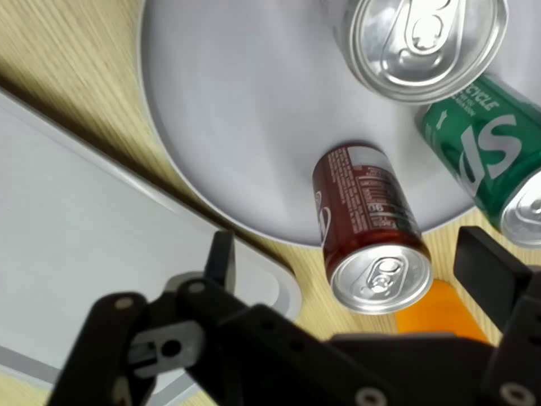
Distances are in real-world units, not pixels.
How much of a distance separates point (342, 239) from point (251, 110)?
0.110 meters

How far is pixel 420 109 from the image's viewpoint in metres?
0.270

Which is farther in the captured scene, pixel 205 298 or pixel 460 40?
pixel 460 40

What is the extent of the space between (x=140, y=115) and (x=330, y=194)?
0.456 feet

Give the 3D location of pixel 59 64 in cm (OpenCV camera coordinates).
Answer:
(-13.3, -8.8, 26.0)

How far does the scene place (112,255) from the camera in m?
0.353

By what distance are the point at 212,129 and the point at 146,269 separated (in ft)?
0.500

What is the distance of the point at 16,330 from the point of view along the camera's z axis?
1.353 feet

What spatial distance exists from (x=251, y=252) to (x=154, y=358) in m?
0.216

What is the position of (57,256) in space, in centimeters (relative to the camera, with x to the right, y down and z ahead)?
(-18.3, 4.6, 35.5)

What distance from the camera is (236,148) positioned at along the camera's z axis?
11.39 inches

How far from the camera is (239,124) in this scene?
27.9 cm

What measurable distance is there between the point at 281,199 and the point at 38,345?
1.027 feet

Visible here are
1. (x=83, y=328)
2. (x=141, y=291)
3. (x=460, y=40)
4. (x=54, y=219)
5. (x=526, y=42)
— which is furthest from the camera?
(x=141, y=291)

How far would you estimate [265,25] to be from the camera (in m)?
0.242

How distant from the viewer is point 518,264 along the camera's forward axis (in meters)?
0.129

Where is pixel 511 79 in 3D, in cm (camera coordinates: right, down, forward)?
(14.9, -7.6, 25.6)

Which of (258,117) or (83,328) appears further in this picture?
(258,117)

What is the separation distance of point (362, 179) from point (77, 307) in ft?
0.994

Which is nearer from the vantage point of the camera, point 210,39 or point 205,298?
point 205,298

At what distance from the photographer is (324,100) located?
0.880 feet

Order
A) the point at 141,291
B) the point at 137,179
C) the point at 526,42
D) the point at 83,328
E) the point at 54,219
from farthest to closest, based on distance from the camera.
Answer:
the point at 141,291
the point at 54,219
the point at 137,179
the point at 526,42
the point at 83,328

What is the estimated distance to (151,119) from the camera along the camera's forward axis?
0.266 metres
